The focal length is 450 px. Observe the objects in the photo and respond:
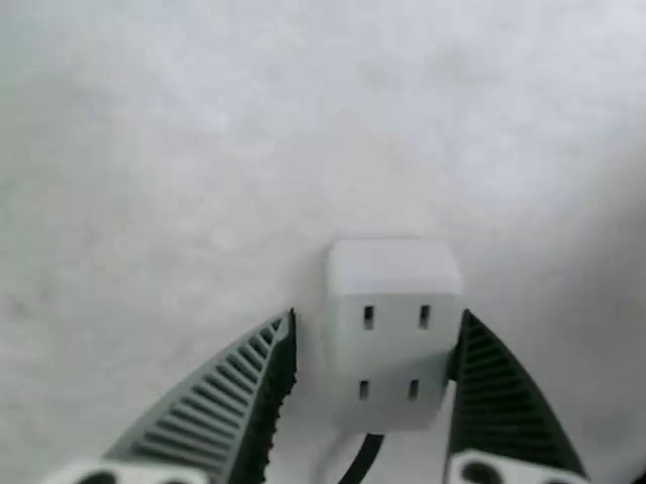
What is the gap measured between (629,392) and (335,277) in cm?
10.6

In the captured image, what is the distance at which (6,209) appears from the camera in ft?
0.338

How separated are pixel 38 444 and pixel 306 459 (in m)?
0.084

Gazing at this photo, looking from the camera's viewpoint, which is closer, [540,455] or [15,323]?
[540,455]

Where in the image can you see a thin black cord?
(366,455)

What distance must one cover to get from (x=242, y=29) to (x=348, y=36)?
0.066ft

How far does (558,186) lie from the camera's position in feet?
0.344

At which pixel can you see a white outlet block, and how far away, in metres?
[393,273], 0.095 metres

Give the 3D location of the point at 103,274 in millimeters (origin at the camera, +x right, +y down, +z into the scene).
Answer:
(-54, 8, 112)

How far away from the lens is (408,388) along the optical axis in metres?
0.105

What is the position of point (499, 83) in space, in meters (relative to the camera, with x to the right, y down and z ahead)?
(0.036, -0.033, 0.093)

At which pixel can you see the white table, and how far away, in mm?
(203,151), 98 mm

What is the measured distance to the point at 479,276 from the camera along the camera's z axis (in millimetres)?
116

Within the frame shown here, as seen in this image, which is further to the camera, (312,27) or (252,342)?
(252,342)

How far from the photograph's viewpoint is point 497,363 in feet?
0.322

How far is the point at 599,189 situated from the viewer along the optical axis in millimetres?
105

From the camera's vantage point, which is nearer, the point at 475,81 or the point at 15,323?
the point at 475,81

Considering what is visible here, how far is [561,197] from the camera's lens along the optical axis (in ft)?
0.349

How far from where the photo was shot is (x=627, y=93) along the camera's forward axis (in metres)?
0.095

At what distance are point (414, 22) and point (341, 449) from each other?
0.124m
